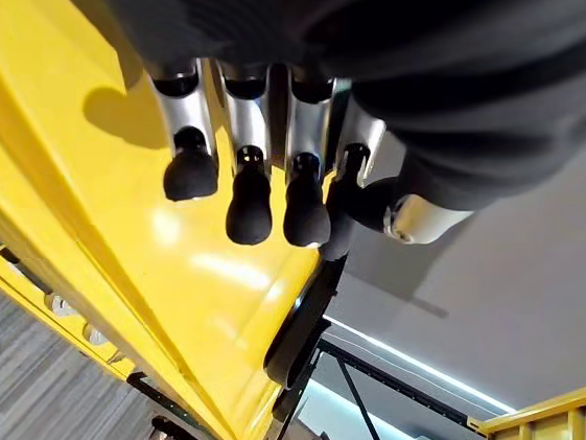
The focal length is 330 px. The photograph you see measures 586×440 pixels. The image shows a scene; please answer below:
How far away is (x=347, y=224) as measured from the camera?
0.129 m

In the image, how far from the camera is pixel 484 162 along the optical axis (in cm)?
6.7

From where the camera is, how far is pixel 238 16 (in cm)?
6.6

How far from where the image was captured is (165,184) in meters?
0.102

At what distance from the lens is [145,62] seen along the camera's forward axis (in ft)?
0.282

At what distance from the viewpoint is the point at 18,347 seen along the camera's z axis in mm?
858

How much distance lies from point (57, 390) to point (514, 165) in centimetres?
141.2

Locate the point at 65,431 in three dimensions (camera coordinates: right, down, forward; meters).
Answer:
(-0.844, 0.783, 1.137)

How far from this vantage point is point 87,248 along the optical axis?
121 millimetres

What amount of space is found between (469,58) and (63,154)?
105mm

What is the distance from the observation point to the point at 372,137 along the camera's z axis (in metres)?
0.117

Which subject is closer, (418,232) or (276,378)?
(418,232)

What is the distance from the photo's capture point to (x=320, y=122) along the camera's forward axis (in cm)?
11.0

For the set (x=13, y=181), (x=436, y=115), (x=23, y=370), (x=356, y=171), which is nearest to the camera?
(x=436, y=115)

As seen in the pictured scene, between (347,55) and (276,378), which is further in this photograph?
(276,378)

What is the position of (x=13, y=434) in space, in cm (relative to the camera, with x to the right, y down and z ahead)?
(-85.7, 65.5, 92.6)

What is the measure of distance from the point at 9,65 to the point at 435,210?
113 mm

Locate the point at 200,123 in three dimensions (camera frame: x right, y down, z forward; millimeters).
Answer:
(-30, -31, 107)

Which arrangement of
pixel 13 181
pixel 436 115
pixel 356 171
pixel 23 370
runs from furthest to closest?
pixel 23 370 > pixel 356 171 > pixel 13 181 > pixel 436 115

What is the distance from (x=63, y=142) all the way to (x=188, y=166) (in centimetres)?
3.6

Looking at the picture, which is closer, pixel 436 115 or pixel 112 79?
pixel 436 115

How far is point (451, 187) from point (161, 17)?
0.244ft

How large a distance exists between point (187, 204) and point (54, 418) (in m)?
1.382
